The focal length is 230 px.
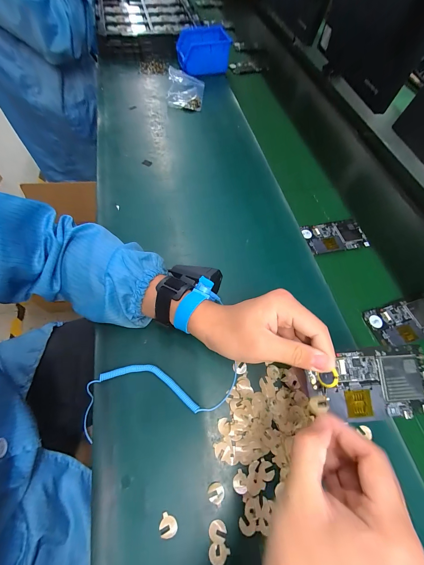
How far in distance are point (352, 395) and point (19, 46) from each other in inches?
42.99

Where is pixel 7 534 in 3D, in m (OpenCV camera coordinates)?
(-0.255, 0.315, 0.293)

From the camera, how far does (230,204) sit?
45.1 centimetres

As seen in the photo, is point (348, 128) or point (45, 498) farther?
point (348, 128)

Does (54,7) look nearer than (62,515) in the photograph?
No

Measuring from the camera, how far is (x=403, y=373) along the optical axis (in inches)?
9.15

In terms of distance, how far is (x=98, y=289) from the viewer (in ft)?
0.969

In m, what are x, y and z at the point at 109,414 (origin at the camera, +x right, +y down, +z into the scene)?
(-0.123, 0.159, 0.281)

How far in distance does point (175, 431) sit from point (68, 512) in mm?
250

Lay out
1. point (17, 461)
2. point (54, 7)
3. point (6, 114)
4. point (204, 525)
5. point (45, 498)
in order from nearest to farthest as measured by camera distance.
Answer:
point (204, 525), point (17, 461), point (45, 498), point (54, 7), point (6, 114)

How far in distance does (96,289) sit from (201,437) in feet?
0.720

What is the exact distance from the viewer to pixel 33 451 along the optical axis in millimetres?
306

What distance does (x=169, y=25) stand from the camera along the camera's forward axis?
66.7 centimetres

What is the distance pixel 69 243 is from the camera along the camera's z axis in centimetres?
30.2

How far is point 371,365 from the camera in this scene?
0.234 m

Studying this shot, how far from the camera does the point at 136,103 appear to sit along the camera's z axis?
0.590 meters

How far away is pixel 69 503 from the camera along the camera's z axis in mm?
357

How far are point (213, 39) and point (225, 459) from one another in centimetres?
91.9

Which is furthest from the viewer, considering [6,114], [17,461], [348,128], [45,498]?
[348,128]

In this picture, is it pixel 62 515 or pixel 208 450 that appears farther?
pixel 62 515

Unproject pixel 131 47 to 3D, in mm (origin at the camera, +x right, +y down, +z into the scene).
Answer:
(-223, -647, 644)

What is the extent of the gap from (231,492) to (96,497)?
0.466ft

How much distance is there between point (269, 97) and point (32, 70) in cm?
72.6
